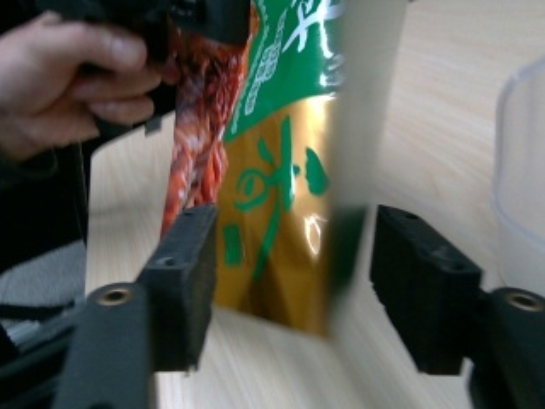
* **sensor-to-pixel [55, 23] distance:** 18.0 cm.
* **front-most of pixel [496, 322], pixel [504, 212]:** Pixel [496, 322].
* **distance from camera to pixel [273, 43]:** 12.4 cm.
